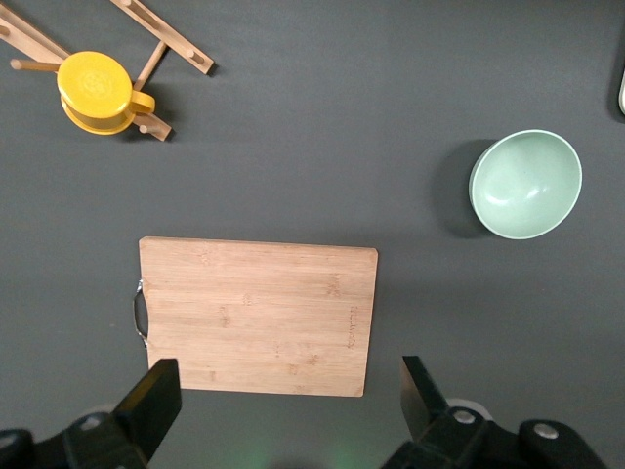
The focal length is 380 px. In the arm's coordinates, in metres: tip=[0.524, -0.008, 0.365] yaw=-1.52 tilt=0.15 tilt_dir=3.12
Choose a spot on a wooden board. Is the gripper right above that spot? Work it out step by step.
Wooden board: pixel (252, 317)
Going straight down, the gripper lands at: (310, 220)
Gap right in the image: about -0.086 m
Gap up in the image: about -0.140 m
Image right, in the arm's axes = (cos(yaw), sin(yaw)) = (cos(-1.52), sin(-1.52)) = (0.051, -0.999)
Image up, in the arm's axes = (-sin(yaw), cos(yaw)) = (0.999, 0.051)
Move = gap right * image right + gap up * image up = -0.086 * (0.051, -0.999) + (-0.140) * (0.999, 0.051) = (-0.144, 0.079) m
New position = tip + move = (0.524, -0.008) + (-0.144, 0.079) = (0.380, 0.071) m
Distance to move = sqrt((-0.144)^2 + 0.079^2) = 0.164 m
Lined up (within 0.02 m)? 0.164 >= 0.02, so no
